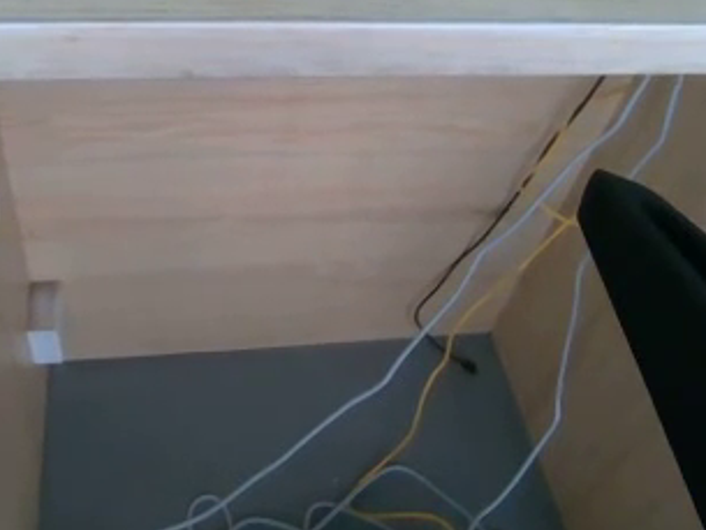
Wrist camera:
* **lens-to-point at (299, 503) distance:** 43 inches.
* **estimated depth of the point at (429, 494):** 45 inches.
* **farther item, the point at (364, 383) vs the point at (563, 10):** The point at (364, 383).
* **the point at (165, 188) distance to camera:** 35 inches.
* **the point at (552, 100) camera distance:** 37 inches.
